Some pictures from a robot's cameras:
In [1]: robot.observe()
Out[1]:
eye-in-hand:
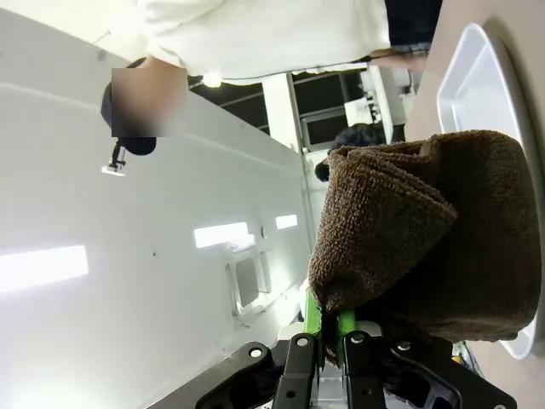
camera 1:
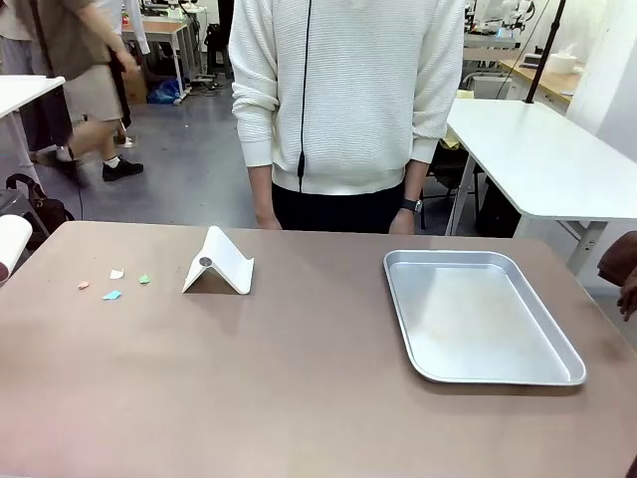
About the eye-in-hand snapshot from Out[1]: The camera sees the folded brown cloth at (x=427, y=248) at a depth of 10.3 centimeters.
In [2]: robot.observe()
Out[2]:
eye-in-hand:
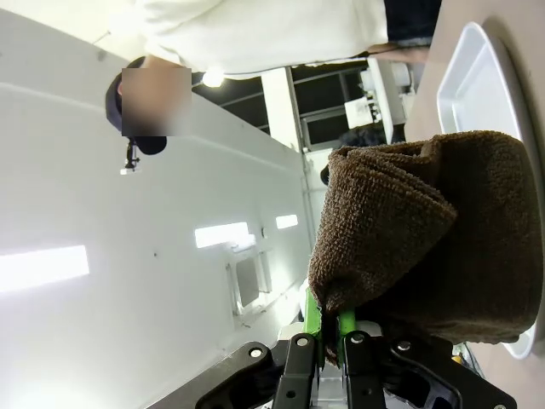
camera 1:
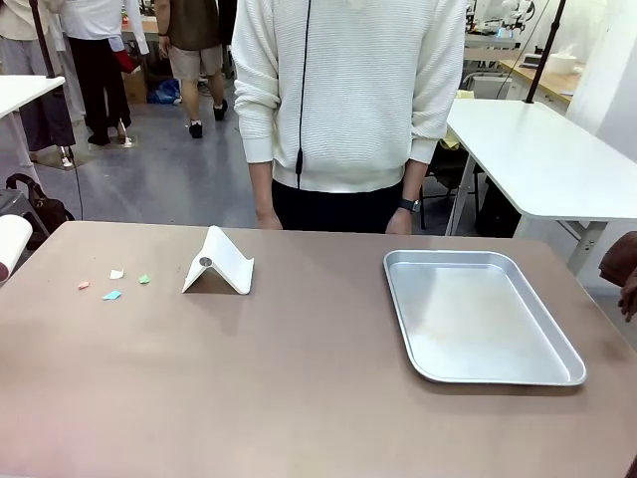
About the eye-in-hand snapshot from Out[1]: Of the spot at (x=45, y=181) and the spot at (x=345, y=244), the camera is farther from the spot at (x=45, y=181).
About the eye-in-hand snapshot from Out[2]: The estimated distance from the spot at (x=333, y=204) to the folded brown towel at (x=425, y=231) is 3.5 centimeters.
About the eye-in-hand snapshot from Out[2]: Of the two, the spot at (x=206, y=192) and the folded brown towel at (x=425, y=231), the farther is the spot at (x=206, y=192).
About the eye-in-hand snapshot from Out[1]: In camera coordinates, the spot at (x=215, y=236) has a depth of 302.0 centimeters.
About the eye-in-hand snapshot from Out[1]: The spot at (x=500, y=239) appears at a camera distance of 10.5 centimeters.
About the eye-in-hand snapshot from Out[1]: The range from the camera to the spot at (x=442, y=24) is 35.8 centimeters.
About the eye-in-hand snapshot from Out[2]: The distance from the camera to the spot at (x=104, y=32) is 283.4 centimeters.
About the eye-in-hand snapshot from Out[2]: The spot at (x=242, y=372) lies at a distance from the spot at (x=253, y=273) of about 360.9 centimeters.
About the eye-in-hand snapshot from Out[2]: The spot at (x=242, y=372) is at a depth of 8.9 centimeters.
